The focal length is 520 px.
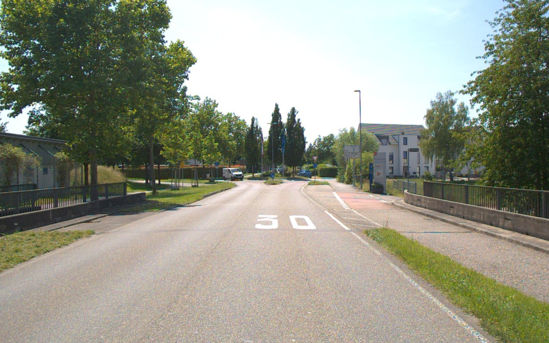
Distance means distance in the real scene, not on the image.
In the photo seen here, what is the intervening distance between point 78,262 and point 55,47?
705 inches

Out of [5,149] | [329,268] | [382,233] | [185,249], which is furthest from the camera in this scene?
[5,149]

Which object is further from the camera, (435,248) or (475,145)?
(475,145)

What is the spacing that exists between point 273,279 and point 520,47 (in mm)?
16126

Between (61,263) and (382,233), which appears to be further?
(382,233)

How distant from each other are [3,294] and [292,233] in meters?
6.70

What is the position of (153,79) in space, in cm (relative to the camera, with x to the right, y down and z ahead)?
(-632, -460, 2720)

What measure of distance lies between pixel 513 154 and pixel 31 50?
2147 centimetres

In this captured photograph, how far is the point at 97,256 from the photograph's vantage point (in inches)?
376

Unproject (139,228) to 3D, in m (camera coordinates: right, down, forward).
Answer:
(-3.61, 1.46, 13.96)

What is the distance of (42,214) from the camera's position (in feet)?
47.5

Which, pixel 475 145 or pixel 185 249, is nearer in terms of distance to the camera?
pixel 185 249

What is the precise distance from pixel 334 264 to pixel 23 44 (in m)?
23.6

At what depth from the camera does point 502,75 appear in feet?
65.3

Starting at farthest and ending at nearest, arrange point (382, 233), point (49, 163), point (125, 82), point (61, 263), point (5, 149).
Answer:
1. point (49, 163)
2. point (5, 149)
3. point (125, 82)
4. point (382, 233)
5. point (61, 263)

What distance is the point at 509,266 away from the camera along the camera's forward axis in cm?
852

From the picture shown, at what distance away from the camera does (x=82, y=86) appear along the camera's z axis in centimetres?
2323

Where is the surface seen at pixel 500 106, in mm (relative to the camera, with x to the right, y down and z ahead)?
(9433, -2596, 21239)

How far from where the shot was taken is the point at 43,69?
23.6 m

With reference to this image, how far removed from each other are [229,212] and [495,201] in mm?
8783

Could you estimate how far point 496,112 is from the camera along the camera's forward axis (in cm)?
2163

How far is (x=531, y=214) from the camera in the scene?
11.6m

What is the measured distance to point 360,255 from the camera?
9125mm
